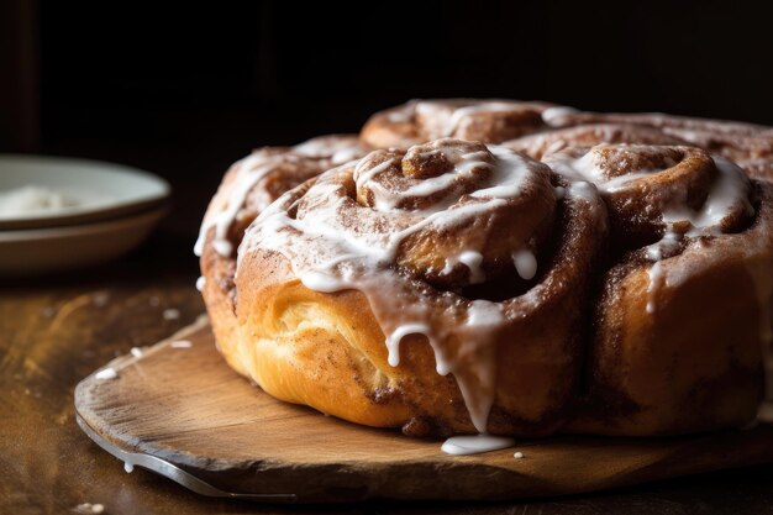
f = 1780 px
How wide do my fingers need to spread to hold the swirl of cinnamon roll seen at (422, 292), in centimeters?
9.3
What is the depth value of the swirl of cinnamon roll seen at (422, 292), in centimeters?
46.1
